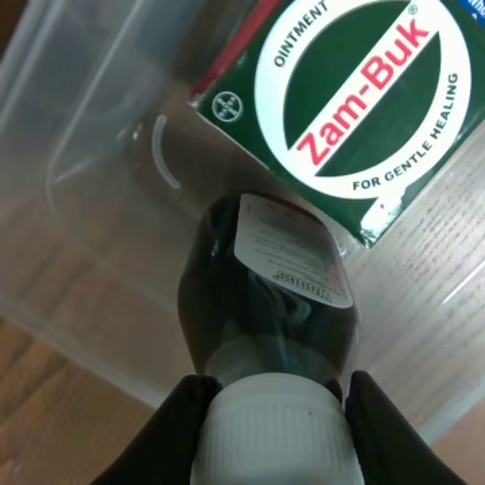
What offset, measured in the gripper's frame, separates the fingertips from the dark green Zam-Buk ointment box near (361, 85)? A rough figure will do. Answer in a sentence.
Move 26 mm to the right, 59 mm up and 47 mm forward.
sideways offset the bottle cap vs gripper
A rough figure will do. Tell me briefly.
Approximately 3 mm to the right.
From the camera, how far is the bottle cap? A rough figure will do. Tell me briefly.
Its depth is about 72 mm.
